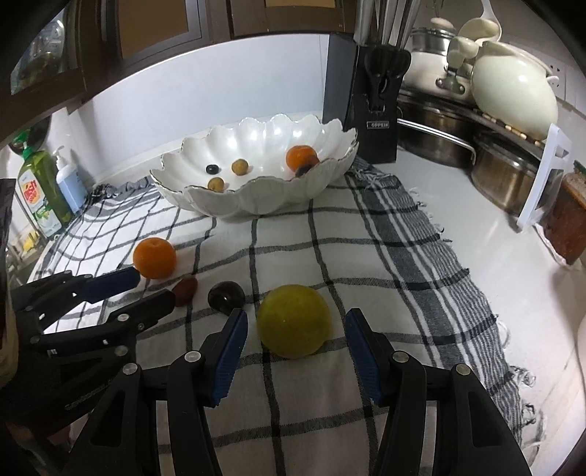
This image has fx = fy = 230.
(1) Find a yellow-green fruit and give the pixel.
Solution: [293, 320]
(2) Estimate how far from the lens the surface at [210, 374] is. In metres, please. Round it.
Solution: 0.07 metres
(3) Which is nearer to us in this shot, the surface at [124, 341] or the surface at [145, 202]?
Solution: The surface at [124, 341]
